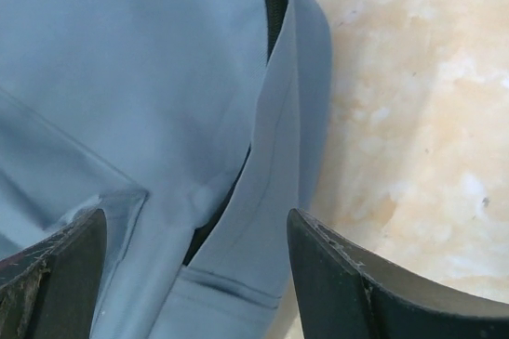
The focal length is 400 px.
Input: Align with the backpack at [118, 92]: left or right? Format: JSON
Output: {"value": "left"}
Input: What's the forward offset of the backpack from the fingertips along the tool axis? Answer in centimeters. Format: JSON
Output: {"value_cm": 11}
